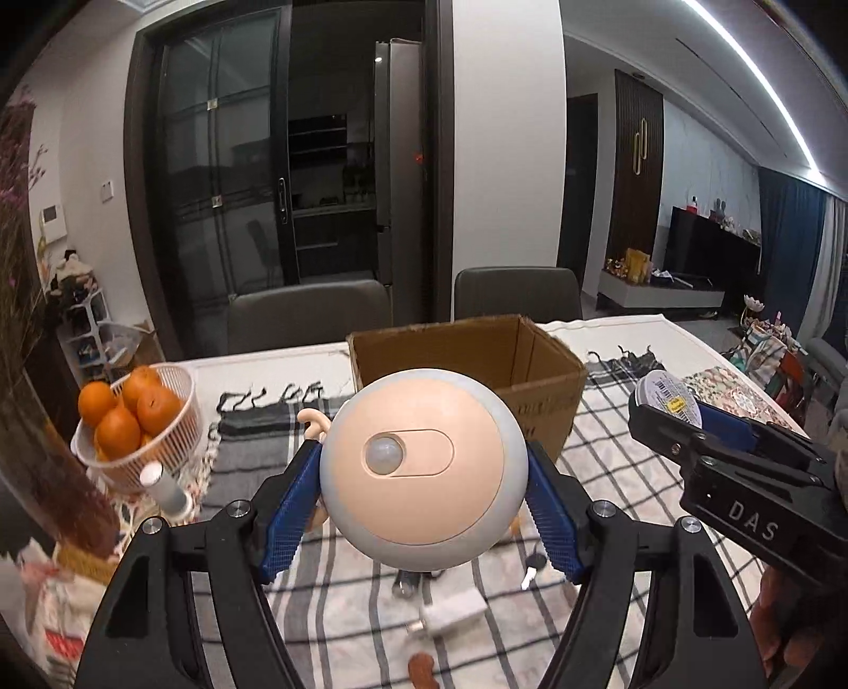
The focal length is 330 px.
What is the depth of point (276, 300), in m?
0.648
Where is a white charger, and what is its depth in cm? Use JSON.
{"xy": [443, 616], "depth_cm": 20.4}
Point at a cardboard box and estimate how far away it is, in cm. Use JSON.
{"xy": [504, 352], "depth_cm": 44.4}
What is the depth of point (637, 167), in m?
1.960
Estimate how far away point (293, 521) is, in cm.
7.8
